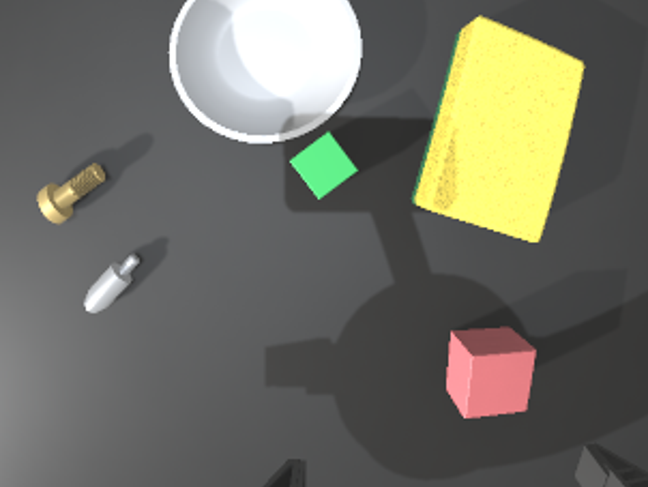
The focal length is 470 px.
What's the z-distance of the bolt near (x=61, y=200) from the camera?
19.4 cm
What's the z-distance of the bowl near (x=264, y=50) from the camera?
19.7 cm
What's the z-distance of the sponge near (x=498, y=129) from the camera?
18.3 cm
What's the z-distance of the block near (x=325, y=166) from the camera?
19.1 cm
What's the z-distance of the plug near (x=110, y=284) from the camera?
20.4 cm
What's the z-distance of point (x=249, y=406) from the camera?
23.1 cm
